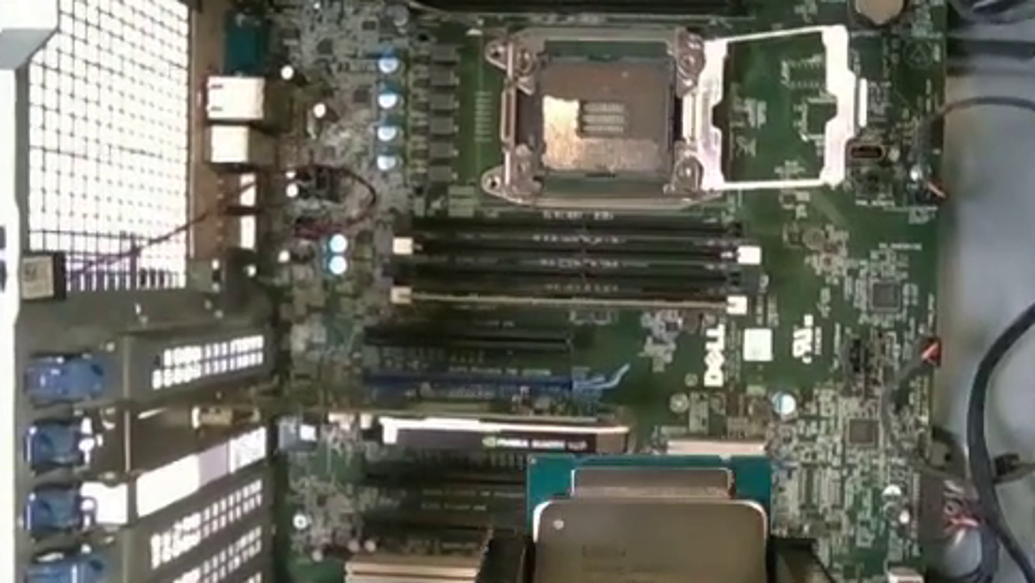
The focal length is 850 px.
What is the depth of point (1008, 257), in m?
0.37
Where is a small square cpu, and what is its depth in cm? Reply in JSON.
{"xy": [651, 543], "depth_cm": 15.5}
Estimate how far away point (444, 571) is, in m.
0.36
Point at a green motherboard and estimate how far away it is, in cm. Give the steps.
Position in the image: (622, 144)
Endpoints: (274, 267), (936, 253)
Apparent size = sqrt((936 - 274)^2 + (267 - 253)^2) = 662 px
Physical size ≈ 28.7 cm
Depth = focal length * physical size / apparent size = 850 * 28.7 / 662 = 36.9 cm
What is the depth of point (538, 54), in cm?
36.1
